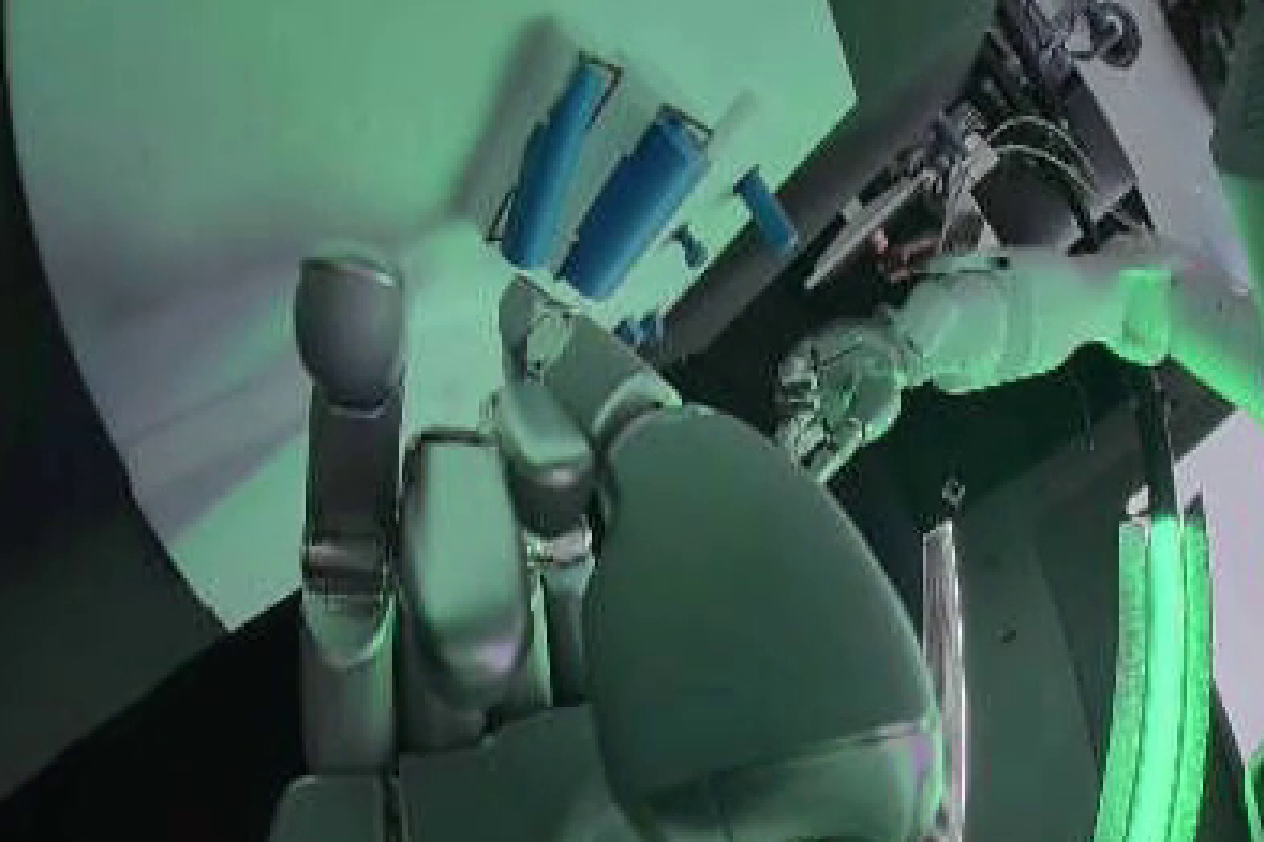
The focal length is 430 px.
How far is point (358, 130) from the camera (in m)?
0.081
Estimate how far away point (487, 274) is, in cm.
16.5
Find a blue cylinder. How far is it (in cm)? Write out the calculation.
Pixel: (664, 162)
Opposite edges: (604, 186), (661, 229)
Apparent size = √((661 − 604)² + (229 − 186)²) = 71 px
Physical size ≈ 2.3 cm
Distance from the camera = focal length × physical size ÷ apparent size = 430 × 2.3 ÷ 71 = 13.9 cm
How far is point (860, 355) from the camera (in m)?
0.381
